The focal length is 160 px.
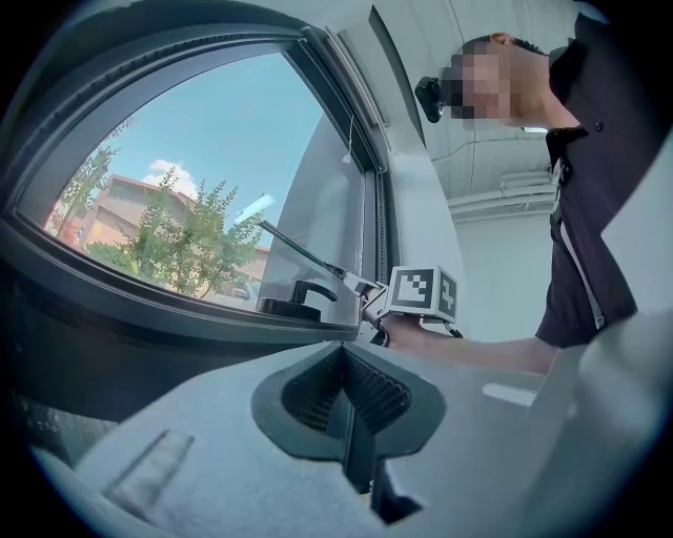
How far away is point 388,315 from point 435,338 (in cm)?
7.5

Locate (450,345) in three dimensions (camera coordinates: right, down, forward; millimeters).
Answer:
(147, 106, 171)

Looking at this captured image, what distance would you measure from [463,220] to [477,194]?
47.8 centimetres

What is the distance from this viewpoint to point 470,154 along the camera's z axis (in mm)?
1291

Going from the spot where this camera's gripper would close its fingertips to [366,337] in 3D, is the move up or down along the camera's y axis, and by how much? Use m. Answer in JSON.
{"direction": "down", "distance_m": 0.059}

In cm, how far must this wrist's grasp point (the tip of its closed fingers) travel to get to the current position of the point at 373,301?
12.3

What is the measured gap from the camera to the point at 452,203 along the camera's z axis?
5.392 feet

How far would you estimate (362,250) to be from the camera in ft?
1.972

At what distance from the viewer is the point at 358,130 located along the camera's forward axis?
524 millimetres

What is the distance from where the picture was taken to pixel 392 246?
1.939 feet

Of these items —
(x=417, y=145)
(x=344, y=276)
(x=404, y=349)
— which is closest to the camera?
(x=404, y=349)

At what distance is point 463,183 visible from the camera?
1.678 metres

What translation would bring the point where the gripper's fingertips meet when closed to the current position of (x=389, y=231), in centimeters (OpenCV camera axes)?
(19.7, -19.0, 51.0)

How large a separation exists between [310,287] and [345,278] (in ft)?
0.290

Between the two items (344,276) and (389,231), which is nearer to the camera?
(344,276)

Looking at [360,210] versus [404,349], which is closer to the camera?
[404,349]

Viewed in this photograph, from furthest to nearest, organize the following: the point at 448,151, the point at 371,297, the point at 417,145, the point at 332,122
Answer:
the point at 448,151, the point at 417,145, the point at 332,122, the point at 371,297

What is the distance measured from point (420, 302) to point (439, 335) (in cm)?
7.1

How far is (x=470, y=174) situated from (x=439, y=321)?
2.402 metres

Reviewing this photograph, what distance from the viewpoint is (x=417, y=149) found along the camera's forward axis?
0.747 metres

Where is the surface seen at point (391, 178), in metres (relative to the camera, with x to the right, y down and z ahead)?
(0.276, -0.459, 0.751)

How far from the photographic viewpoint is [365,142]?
0.575m

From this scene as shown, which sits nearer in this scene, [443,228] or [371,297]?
[371,297]

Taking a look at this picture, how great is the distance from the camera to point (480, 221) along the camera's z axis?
1846 millimetres

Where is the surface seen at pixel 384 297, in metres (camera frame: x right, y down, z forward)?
(0.064, 0.046, 0.216)

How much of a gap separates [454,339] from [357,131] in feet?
2.419
